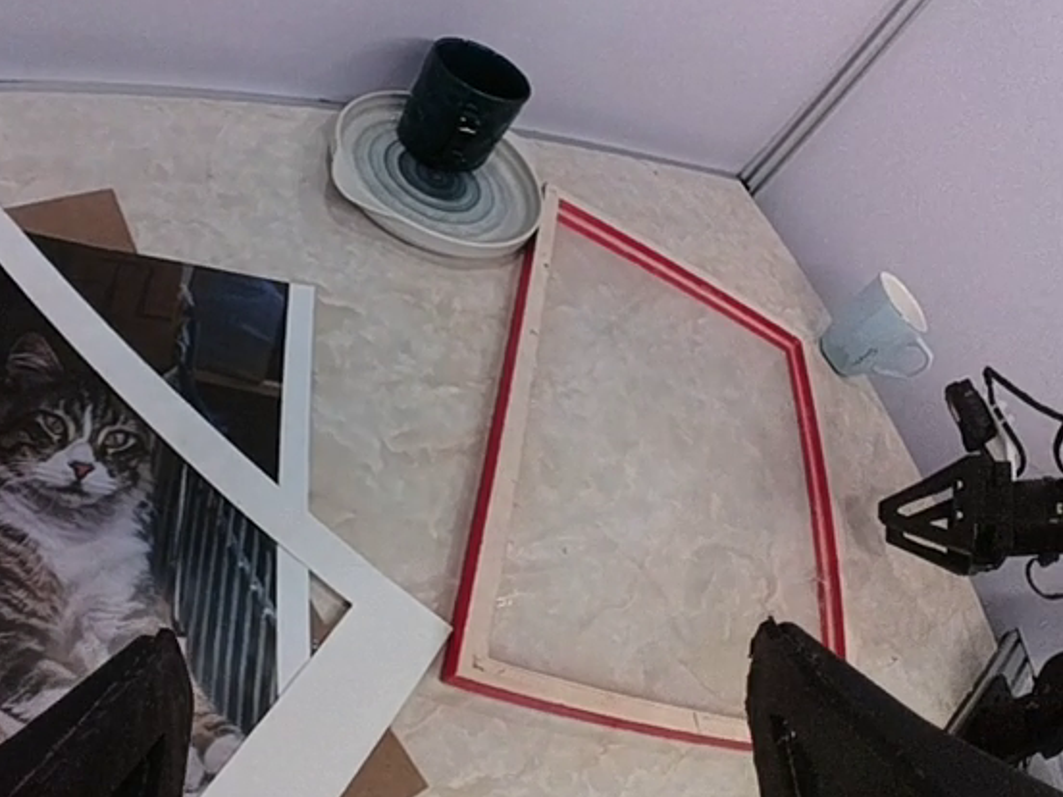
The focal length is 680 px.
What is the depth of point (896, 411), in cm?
76.2
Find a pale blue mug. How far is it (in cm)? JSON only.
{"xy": [875, 337], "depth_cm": 64.0}
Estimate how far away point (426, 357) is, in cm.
44.8
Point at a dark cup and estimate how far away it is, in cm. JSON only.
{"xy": [468, 93], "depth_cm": 49.0}
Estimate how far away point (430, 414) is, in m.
0.422
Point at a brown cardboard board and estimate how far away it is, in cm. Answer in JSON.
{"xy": [89, 218], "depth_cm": 38.9}
